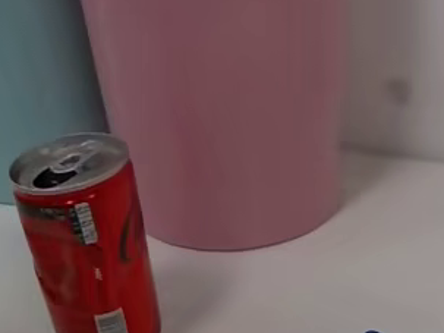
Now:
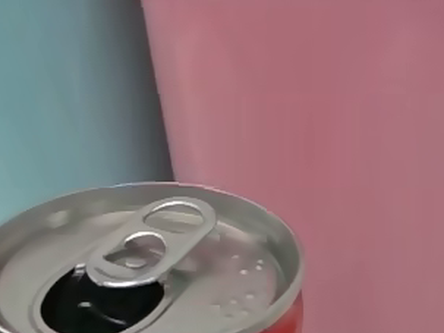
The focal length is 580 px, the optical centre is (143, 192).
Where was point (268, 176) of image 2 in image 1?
[149, 41]
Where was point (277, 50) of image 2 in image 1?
out of view
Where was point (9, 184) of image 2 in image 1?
out of view
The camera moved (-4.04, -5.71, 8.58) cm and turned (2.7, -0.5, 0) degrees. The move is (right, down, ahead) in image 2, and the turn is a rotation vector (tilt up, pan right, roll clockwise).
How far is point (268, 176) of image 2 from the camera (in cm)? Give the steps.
Match in image 1: (149, 41)
Lens distortion: small
Corrected for the turn = (149, 41) rotated by (-2.7, 0.5, 0) degrees = (154, 70)
Disparity in x = 154 - 268 = -114 px
Pixels from centre = 154 - 143 = 11 px
Depth = (focal length * move right - pixels from centre * move ahead) / disparity = (580 * (-4.04) - 11 * 8.58) / (-114) = (-2343.2 - 94.38) / (-114) = -2437.58 / (-114) = 21.4 cm
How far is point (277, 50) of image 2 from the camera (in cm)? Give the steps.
Match in image 1: out of view, so can't triangulate
Depth by eye ≈ 18.5 cm
